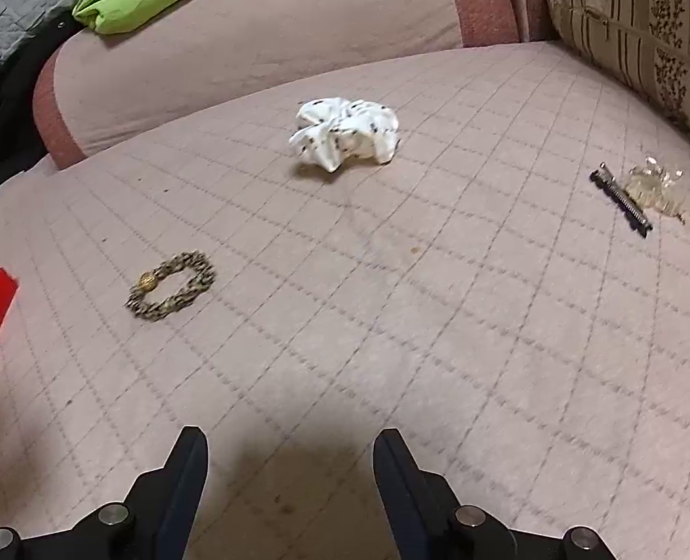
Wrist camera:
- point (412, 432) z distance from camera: 0.161 metres
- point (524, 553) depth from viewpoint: 0.061 metres
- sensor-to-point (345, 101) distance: 0.313 metres
